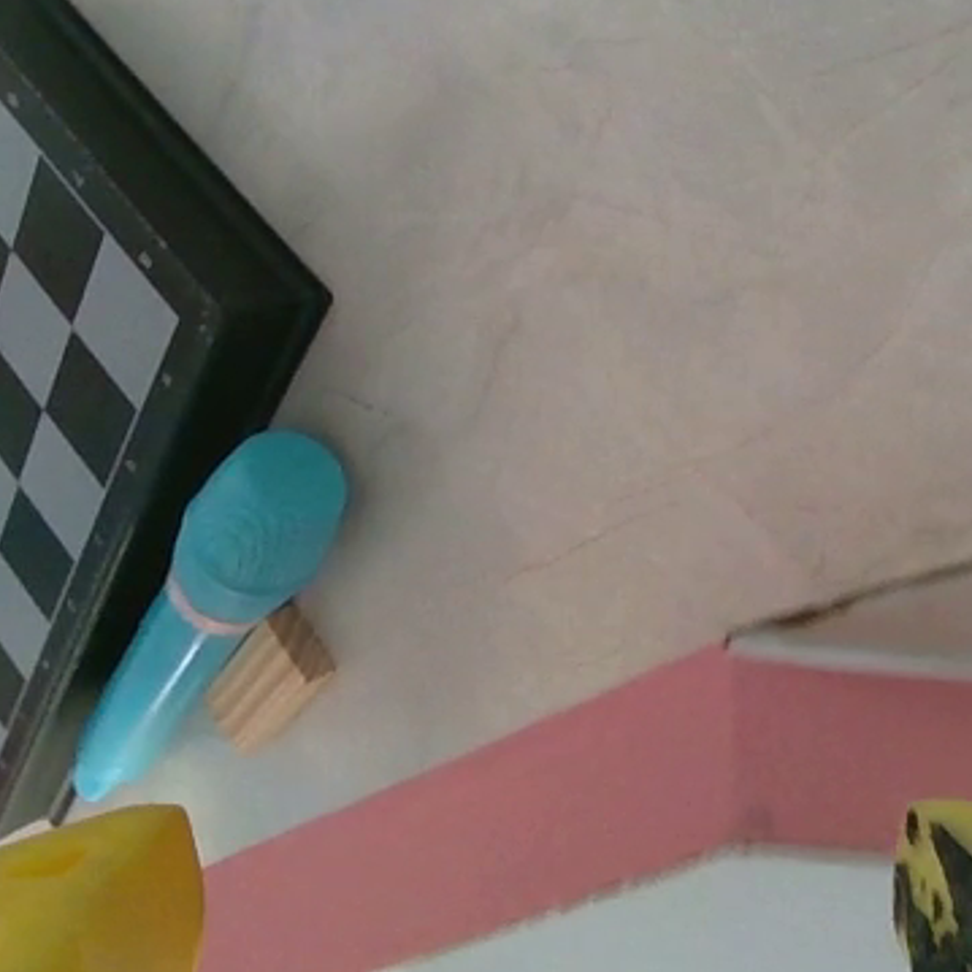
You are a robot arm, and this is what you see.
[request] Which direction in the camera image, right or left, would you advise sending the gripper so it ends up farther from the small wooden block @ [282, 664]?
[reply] right
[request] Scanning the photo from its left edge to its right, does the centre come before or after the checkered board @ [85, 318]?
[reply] after
